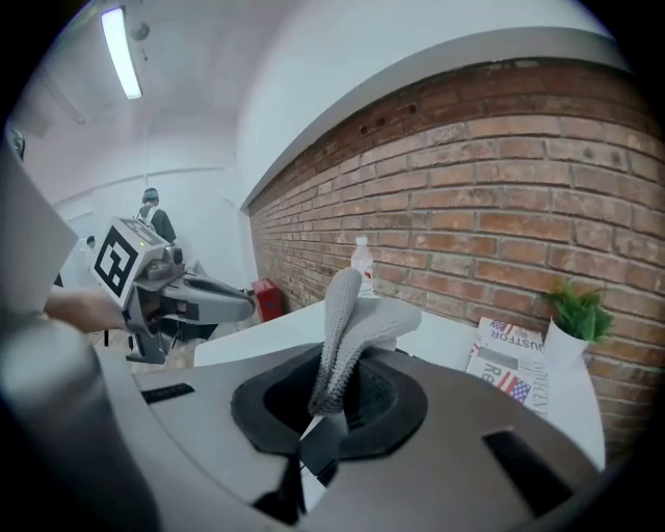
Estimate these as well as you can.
Q: From where this photo was taken, how far away is the spot at (377, 284)? Measure in cm. Answer in JSON.
A: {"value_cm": 58}
Q: Say which is nearer to the lens: the spot at (382, 135) or the spot at (290, 264). Answer in JSON.
A: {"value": "spot at (382, 135)"}
Q: Is it more than 500 centimeters from the camera to the spot at (238, 216)? Answer in JSON.
A: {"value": false}
Q: Depth estimate for the spot at (234, 222), please. Measure in cm. Answer in JSON.
A: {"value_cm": 228}
